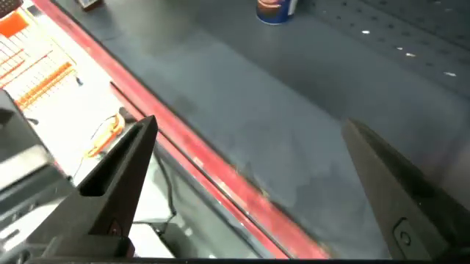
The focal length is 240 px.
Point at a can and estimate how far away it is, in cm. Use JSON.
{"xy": [272, 13], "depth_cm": 40.7}
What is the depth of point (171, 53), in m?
0.40
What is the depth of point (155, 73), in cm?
38.3
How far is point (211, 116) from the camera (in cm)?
34.0
